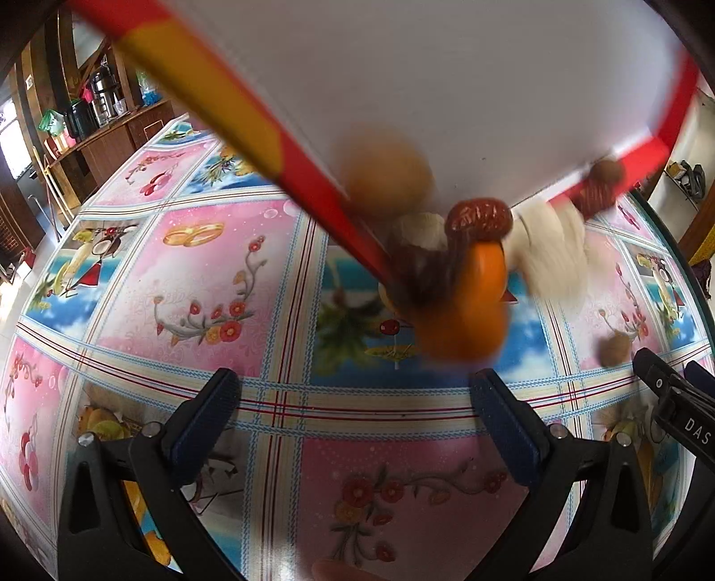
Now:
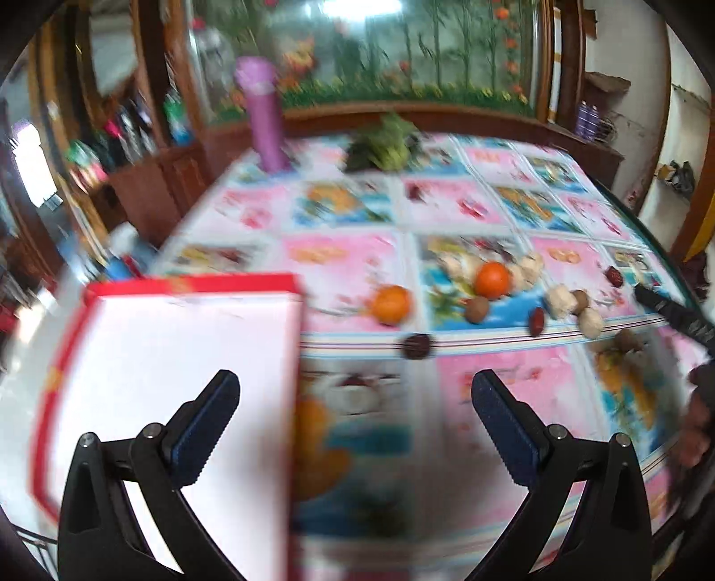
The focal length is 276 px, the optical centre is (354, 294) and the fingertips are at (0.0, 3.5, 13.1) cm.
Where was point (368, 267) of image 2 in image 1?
[248, 254]
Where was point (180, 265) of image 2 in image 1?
[65, 248]
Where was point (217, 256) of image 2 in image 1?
[100, 235]
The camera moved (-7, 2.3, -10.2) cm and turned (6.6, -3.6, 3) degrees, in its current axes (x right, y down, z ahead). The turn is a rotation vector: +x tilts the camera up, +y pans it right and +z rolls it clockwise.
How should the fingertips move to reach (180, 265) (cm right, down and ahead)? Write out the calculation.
Same point in image 1: (65, 248)
Lens distortion: too large to triangulate
Estimated depth ≈ 28.0 cm
Right of the camera ≈ -20.8 cm
Down from the camera ≈ -3.5 cm
Offset = (right, down, depth) - fingertips = (-20.8, -3.5, 28.0) - (0.0, 3.5, 13.1) = (-20.8, -7.0, 14.9) cm
If I closed now, would that point be between the fingertips? no
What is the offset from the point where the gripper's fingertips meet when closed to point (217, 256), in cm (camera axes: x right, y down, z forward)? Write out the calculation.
Same point in image 1: (100, 235)
Lens distortion: too large to triangulate
Estimated depth ≈ 29.4 cm
Right of the camera ≈ -16.1 cm
Down from the camera ≈ -4.5 cm
Offset = (right, down, depth) - fingertips = (-16.1, -4.5, 29.4) - (0.0, 3.5, 13.1) = (-16.1, -8.0, 16.3) cm
If I closed now, would that point be between the fingertips? no
